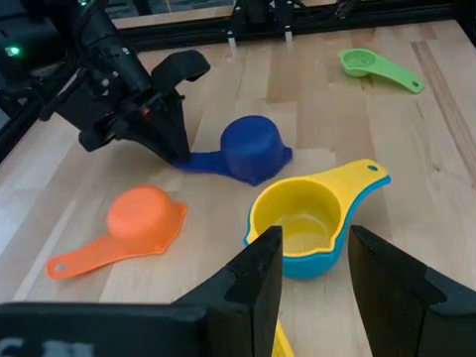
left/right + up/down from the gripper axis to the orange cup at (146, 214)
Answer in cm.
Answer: The gripper should go 14.8 cm left and 8.3 cm down.
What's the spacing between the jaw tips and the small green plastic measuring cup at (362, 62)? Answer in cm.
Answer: Something like 43.3 cm.
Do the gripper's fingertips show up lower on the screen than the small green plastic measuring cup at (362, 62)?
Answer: Yes.
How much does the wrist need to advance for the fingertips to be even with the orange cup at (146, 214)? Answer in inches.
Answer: Something like 7.5 in.
